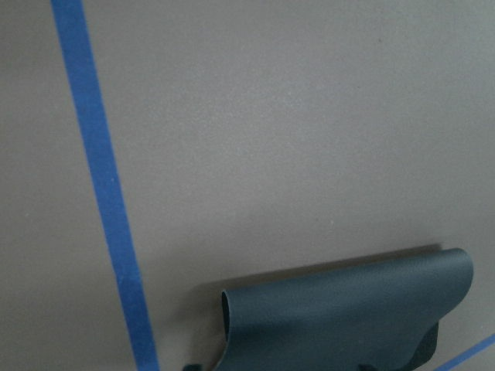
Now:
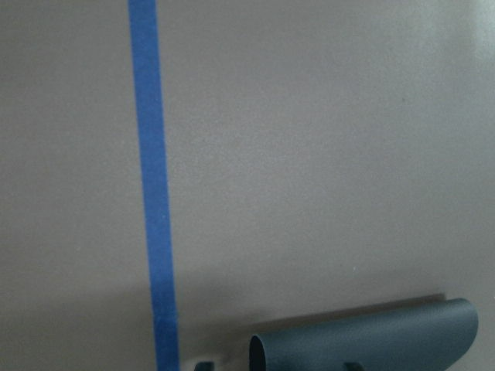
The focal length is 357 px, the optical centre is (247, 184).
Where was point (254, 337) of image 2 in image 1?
[223, 293]
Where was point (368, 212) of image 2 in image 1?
[344, 164]
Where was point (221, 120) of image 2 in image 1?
[164, 77]
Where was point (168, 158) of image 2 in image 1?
[110, 120]
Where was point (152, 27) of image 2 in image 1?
out of view
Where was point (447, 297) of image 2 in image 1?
[443, 248]
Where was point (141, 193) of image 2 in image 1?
[85, 158]
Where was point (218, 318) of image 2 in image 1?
[184, 276]
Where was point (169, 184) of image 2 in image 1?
[115, 147]
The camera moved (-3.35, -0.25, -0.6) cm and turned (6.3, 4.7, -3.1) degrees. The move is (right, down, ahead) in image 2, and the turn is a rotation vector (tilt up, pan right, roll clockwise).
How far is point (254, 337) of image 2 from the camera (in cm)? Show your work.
Same point in image 1: (223, 293)
Lens distortion: small
Corrected for the turn = (223, 293) rotated by (-6.3, -4.7, 3.1) degrees = (184, 337)
Shift in x = 184 - 254 = -70 px
Pixels from centre = 184 - 247 = -63 px
Depth = (focal length × move right - pixels from centre × move ahead) / shift = (357 × (-3.35) - (-63) × (-0.6)) / (-70) = (-1195.95 - 37.8) / (-70) = -1233.75 / (-70) = 17.6 cm
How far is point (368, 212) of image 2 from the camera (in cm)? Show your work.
Same point in image 1: (344, 164)
Lens distortion: small
Corrected for the turn = (344, 164) rotated by (-6.3, -4.7, 3.1) degrees = (313, 208)
Shift in x = 313 - 368 = -55 px
Pixels from centre = 313 - 247 = 66 px
Depth = (focal length × move right - pixels from centre × move ahead) / shift = (357 × (-3.35) - 66 × (-0.6)) / (-55) = (-1195.95 - (-39.6)) / (-55) = -1156.35 / (-55) = 21.0 cm
